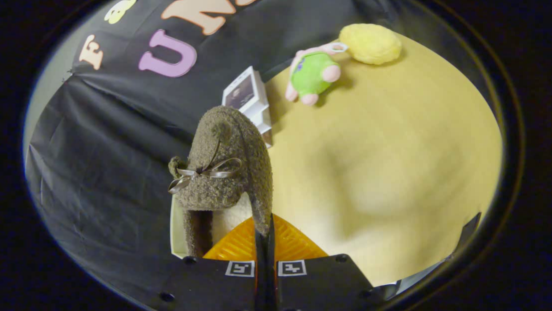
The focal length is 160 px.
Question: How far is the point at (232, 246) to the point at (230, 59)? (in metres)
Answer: about 0.817 m

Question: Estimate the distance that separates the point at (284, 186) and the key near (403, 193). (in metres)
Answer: I can't tell, because I don't see any key.

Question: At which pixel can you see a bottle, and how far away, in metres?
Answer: This photo doesn't show any bottle.

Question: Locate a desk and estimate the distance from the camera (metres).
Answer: (393, 167), 0.251 m

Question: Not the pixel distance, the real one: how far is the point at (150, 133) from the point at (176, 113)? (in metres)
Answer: about 0.233 m

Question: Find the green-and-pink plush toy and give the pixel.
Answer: (313, 73)

